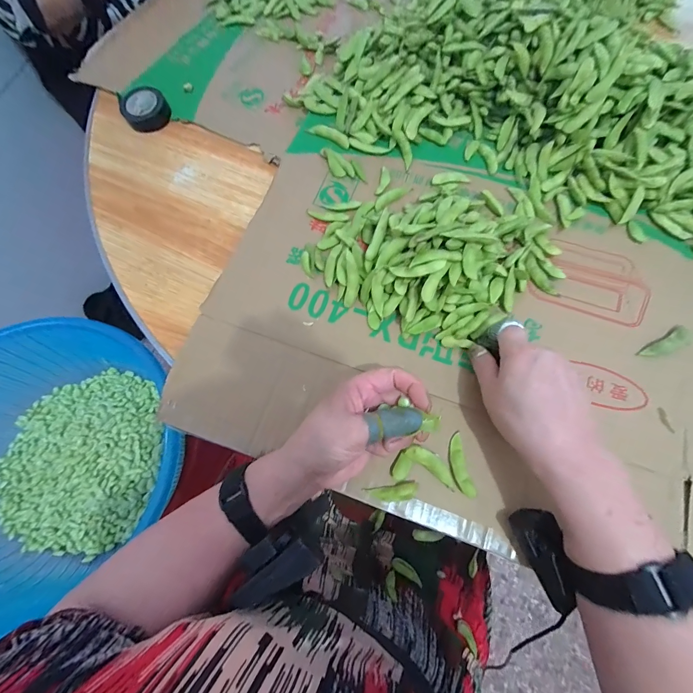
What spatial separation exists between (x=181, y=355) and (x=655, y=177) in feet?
1.825

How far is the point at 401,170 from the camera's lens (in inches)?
16.25

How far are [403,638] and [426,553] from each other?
5.23 inches

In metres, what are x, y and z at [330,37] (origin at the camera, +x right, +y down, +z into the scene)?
(-0.024, -0.467, 0.490)

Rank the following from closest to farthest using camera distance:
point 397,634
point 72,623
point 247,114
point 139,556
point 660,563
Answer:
point 660,563
point 72,623
point 139,556
point 397,634
point 247,114

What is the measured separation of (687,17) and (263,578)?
0.939 m

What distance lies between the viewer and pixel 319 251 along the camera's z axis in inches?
14.88

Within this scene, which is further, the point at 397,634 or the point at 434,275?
the point at 397,634

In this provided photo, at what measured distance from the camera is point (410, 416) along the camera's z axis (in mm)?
258

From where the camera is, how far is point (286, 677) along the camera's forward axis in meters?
0.213

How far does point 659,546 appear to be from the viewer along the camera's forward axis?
0.664 feet

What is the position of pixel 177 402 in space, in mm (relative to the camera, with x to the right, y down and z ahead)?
(-171, 57, 327)

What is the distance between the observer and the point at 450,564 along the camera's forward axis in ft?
1.471

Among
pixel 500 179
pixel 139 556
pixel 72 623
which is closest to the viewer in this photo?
pixel 72 623

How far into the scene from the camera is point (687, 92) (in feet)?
1.153

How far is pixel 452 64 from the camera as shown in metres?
0.421

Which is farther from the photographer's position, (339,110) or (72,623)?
(339,110)

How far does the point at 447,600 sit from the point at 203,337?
17.72 inches

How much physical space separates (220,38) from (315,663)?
769 millimetres

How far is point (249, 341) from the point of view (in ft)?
1.132

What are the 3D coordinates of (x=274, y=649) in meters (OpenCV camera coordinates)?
(-0.050, 0.210, 0.226)

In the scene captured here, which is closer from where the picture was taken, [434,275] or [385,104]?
[434,275]

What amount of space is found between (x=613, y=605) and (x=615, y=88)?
49.2 centimetres
